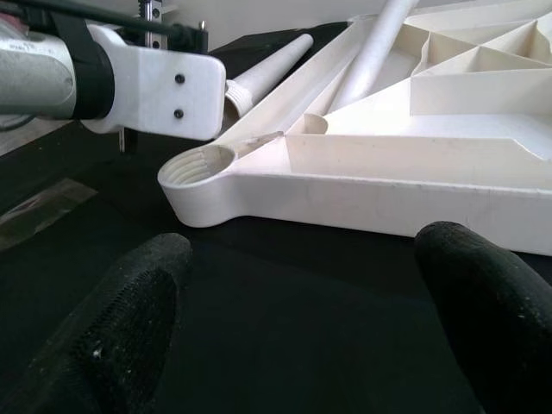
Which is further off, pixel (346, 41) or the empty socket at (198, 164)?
pixel (346, 41)
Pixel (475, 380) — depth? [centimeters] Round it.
7 cm
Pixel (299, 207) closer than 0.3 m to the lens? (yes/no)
yes
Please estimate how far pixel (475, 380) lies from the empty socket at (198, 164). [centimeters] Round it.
20 cm
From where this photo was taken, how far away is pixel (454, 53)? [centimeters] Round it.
35 cm
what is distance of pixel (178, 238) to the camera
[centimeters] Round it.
10 cm
